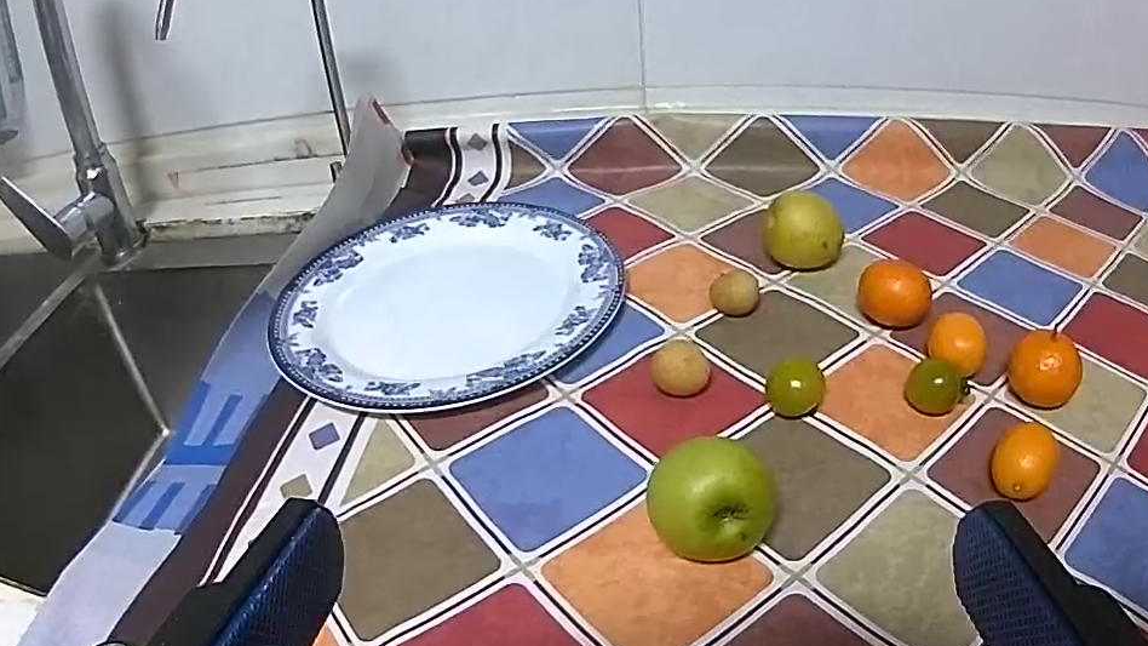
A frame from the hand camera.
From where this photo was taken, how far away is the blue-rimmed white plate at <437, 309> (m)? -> 0.441 m.
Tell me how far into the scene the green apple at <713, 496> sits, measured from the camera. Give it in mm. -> 266 mm.
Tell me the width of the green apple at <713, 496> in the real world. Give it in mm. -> 50 mm.
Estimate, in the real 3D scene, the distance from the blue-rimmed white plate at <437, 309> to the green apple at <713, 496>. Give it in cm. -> 24.0 cm.
